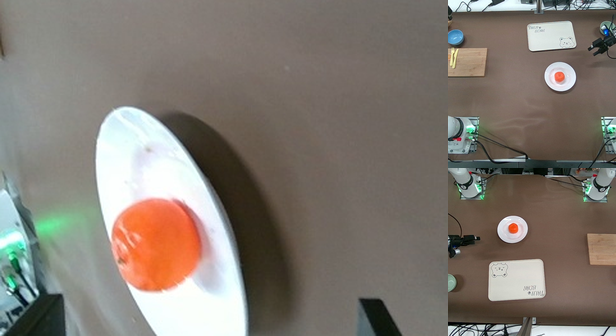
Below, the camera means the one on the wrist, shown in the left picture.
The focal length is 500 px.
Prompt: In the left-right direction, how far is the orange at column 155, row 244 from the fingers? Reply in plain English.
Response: 57 millimeters left, roughly.

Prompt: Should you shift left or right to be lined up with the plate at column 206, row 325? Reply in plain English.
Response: Left for the plate at column 206, row 325.

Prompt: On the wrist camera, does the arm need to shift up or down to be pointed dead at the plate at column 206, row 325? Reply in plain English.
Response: Down, toward the plate at column 206, row 325.

